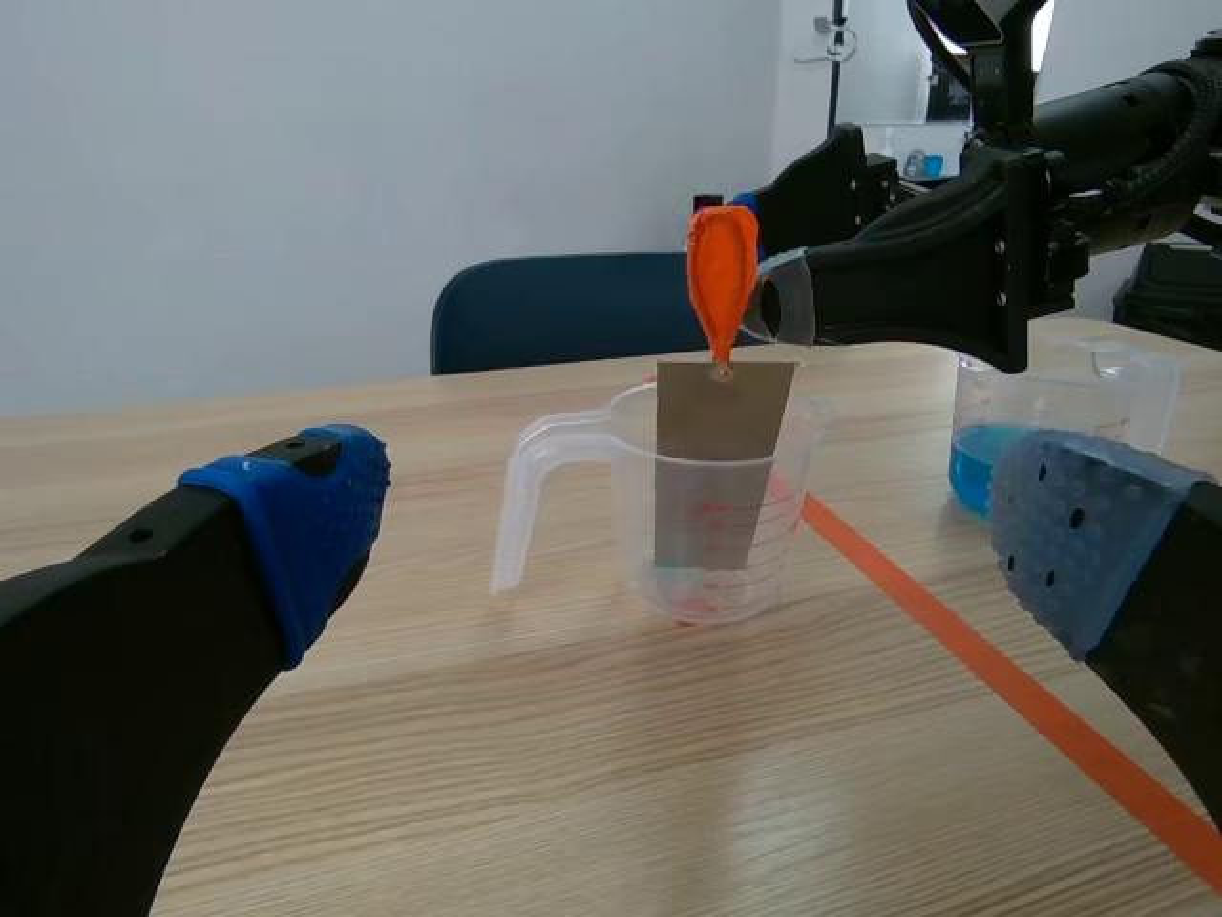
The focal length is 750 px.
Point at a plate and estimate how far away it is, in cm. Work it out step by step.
Location: (722, 449)
Edges: (657, 462), (770, 466)
Apparent span = sqrt((770 - 657)^2 + (466 - 462)^2) = 113 px
True span ≈ 4.3 cm
Depth = focal length * true span / apparent span = 750 * 4.3 / 113 = 28.5 cm
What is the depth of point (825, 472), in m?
0.479
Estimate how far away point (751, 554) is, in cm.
31.1
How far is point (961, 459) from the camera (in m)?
0.413
